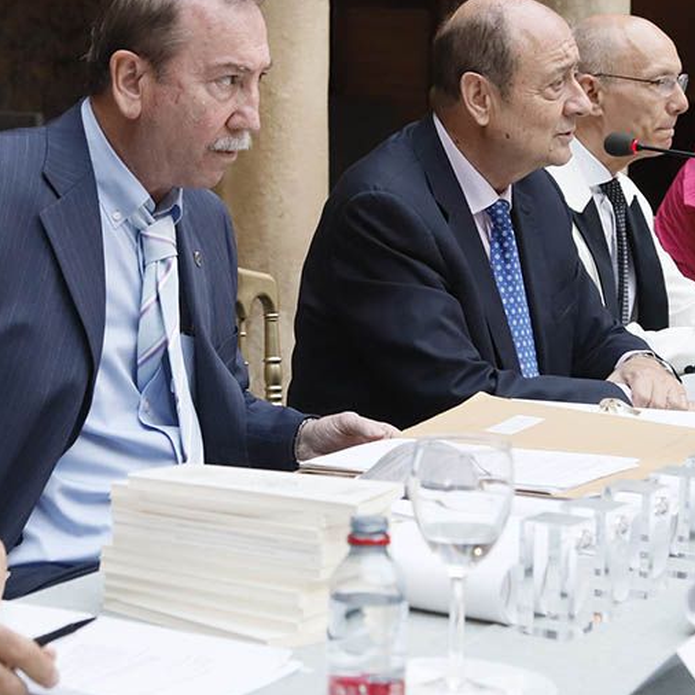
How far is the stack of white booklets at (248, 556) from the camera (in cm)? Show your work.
Edge pixels: (103, 605), (395, 489)
Real size parallel to the image plane ≈ 31.1 cm
Size in the image = √((395 − 103)² + (605 − 489)²) = 314 px
Focal length ≈ 2010 px
Depth = focal length × real size ÷ size in the image = 2010 × 31.1 ÷ 314 = 199.1 cm
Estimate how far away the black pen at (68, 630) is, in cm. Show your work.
Edge pixels: (36, 643), (96, 616)
Real size parallel to the image plane ≈ 6.2 cm
Size in the image = √((96 − 36)² + (643 − 616)²) = 66 px
Depth = focal length × real size ÷ size in the image = 2010 × 6.2 ÷ 66 = 188.8 cm
